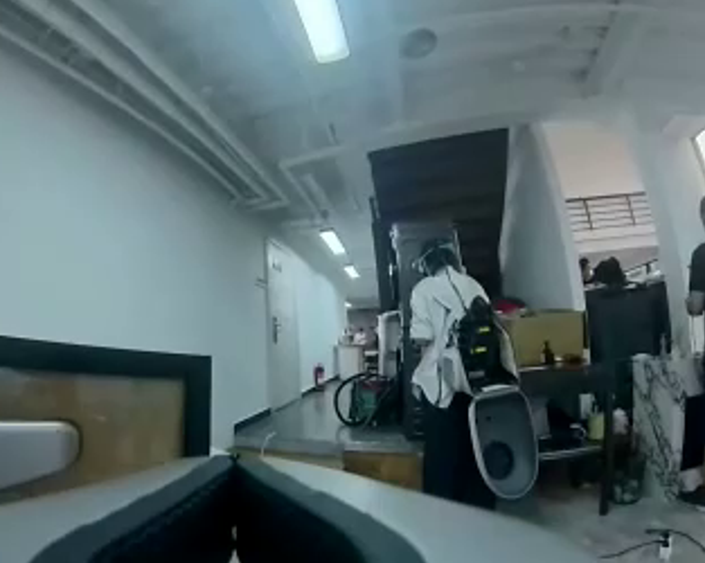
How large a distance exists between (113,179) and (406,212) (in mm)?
2762

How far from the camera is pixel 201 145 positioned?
7.866 ft

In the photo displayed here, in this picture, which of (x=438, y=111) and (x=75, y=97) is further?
(x=438, y=111)

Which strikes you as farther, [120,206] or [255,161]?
[255,161]

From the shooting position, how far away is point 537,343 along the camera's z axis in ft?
7.305

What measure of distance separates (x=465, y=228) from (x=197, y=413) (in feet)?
12.590

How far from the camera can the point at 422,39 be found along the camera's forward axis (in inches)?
63.98

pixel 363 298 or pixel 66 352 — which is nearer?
pixel 66 352

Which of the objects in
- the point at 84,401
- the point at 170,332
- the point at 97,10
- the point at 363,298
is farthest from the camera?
the point at 363,298

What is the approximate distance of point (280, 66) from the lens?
2.042 m

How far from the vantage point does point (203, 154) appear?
96.44 inches

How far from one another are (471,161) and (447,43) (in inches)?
48.07

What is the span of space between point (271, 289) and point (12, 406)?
3.850 metres

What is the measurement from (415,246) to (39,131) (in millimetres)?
2592

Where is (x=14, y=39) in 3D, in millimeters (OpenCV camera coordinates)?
(-1375, -1159, 839)

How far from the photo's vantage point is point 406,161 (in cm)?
315.8

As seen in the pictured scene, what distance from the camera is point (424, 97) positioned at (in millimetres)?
2615

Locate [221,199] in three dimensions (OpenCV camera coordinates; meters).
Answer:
(-1.176, -0.788, 2.969)

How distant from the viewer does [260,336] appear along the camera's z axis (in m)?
3.440

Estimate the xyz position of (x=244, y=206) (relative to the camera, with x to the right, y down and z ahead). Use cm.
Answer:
(-106.9, -79.0, 333.1)

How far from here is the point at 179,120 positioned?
5.974 ft

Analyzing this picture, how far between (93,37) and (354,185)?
9.170 feet

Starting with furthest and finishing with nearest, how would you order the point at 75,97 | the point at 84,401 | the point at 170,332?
the point at 170,332 > the point at 75,97 > the point at 84,401
